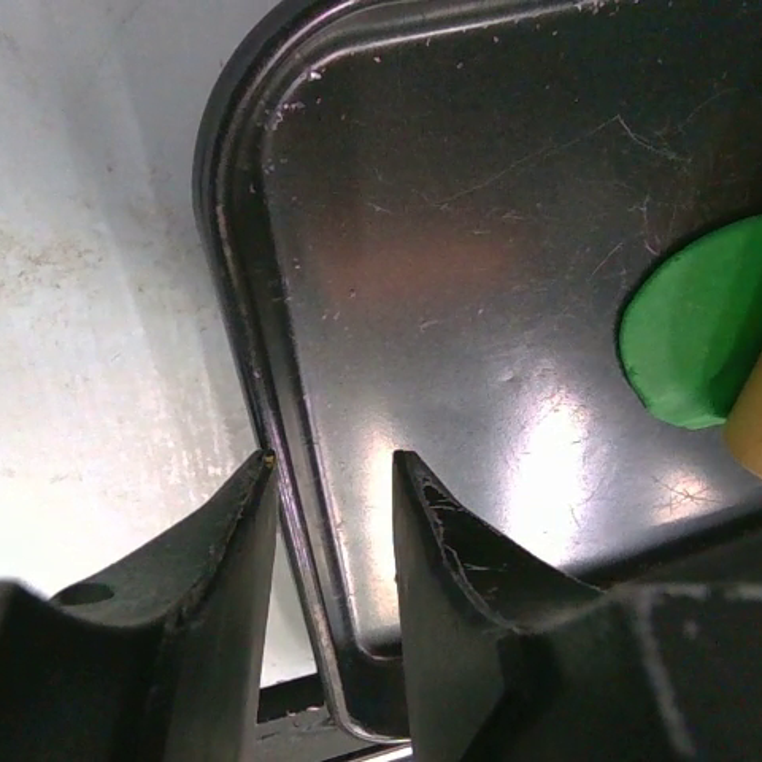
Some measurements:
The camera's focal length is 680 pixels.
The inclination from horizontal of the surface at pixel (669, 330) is 2°.
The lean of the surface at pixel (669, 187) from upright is 90°.
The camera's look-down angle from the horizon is 52°.
